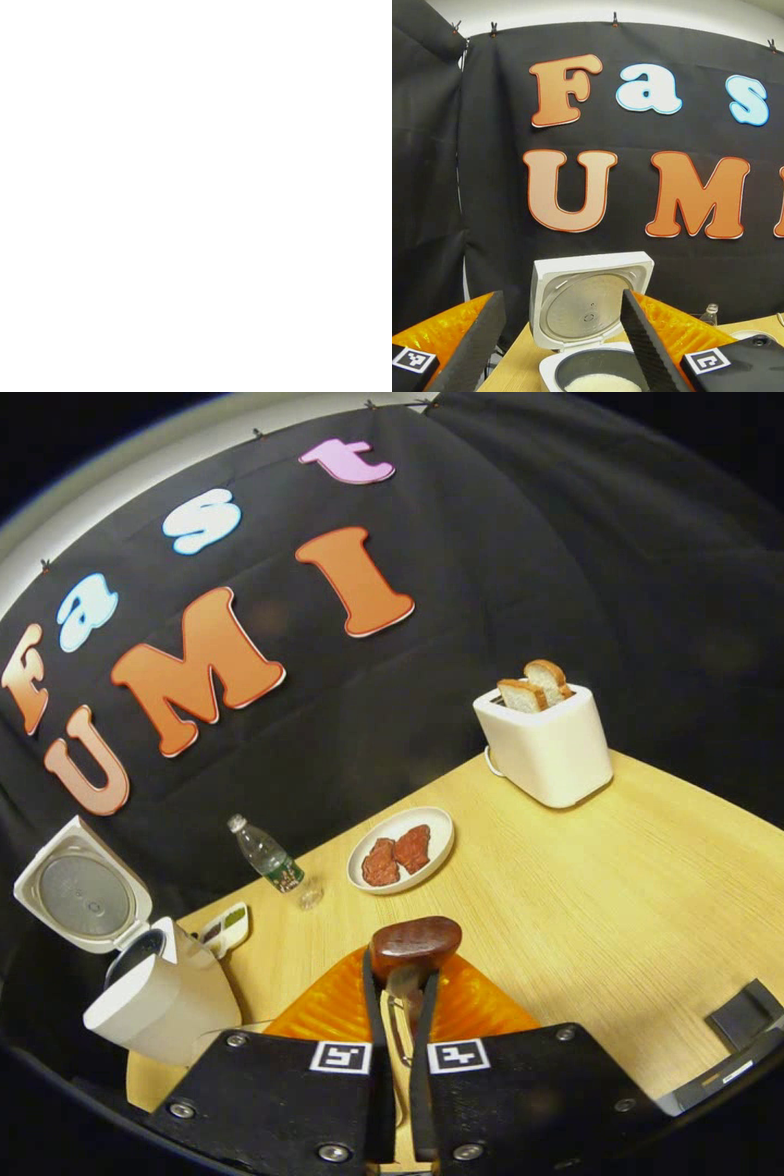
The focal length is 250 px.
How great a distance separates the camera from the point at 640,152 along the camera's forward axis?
821 mm

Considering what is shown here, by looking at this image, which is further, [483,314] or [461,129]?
[461,129]

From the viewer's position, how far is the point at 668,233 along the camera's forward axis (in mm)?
794

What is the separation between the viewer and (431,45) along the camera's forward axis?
2.205 feet

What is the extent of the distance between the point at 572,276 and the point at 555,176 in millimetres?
546

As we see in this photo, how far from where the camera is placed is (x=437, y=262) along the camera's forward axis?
2.430 ft

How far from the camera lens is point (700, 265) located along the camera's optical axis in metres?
0.769

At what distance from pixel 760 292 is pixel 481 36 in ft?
5.796

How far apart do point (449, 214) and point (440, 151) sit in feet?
0.903

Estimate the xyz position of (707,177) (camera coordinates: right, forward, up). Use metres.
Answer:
(0.408, 0.774, 0.069)

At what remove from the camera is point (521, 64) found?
918 millimetres

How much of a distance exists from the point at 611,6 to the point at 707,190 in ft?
3.555

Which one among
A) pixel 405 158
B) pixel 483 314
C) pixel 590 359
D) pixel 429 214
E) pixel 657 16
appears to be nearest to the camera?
pixel 483 314

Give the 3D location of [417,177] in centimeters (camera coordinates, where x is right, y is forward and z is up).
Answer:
(-55.3, 67.3, 6.5)

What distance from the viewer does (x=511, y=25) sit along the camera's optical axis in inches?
36.40

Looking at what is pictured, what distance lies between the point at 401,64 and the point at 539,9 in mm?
806

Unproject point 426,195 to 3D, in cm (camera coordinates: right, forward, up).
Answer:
(-54.3, 71.3, 0.1)

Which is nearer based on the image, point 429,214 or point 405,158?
point 405,158

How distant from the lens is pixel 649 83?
820 millimetres

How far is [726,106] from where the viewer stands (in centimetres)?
76.9

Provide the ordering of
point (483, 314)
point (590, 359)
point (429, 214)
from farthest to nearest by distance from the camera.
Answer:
point (429, 214) > point (590, 359) > point (483, 314)

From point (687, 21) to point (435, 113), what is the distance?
1.230 metres

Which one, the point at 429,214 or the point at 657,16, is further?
the point at 657,16
